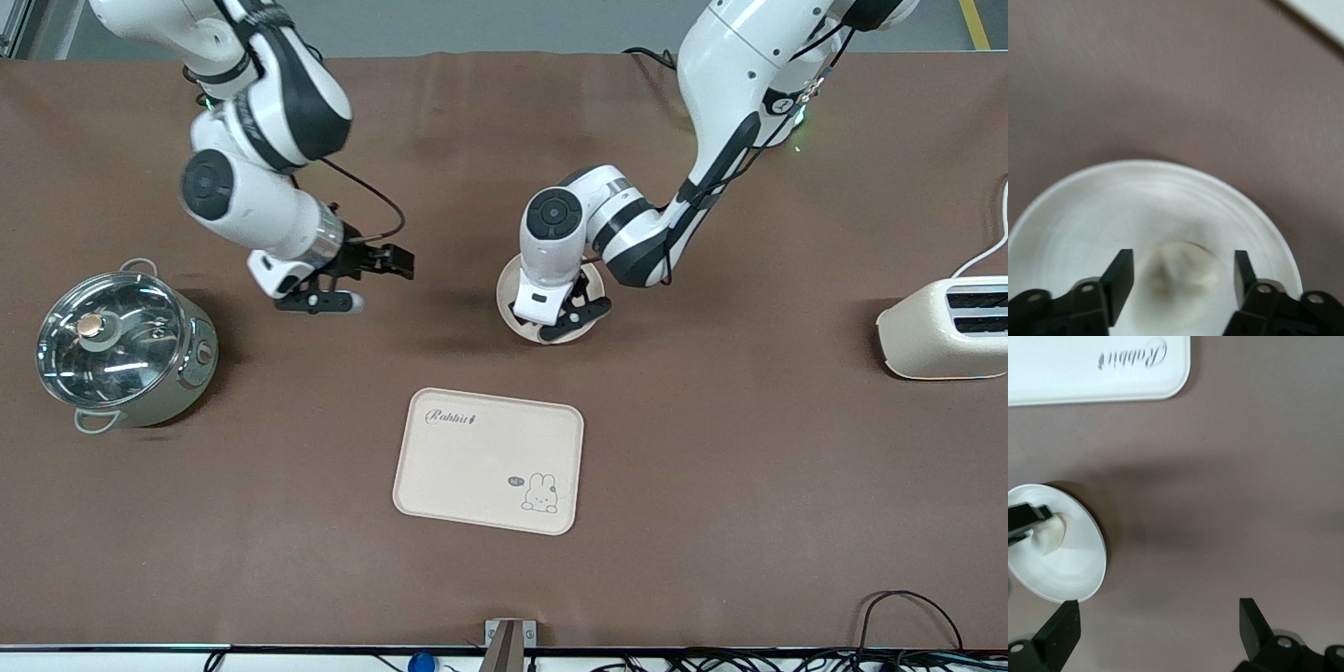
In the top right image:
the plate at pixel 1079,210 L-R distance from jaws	left by 6.9 cm
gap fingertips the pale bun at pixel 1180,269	3.0 cm
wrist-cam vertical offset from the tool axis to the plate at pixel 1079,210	up by 3.4 cm
